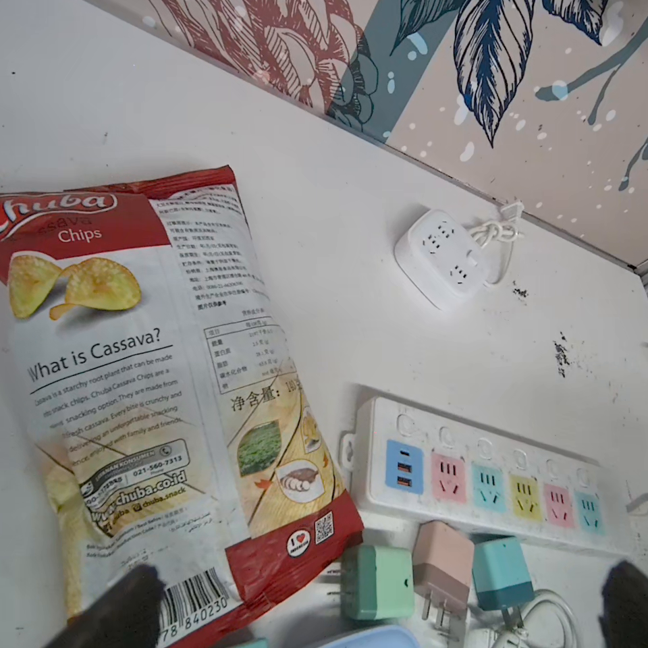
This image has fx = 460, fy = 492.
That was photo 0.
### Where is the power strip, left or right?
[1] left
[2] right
[2] right

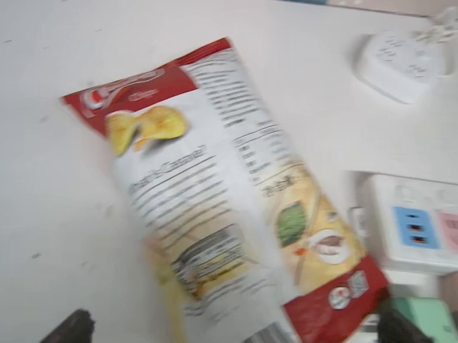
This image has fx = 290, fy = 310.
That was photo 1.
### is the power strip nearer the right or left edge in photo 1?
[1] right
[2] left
[1] right

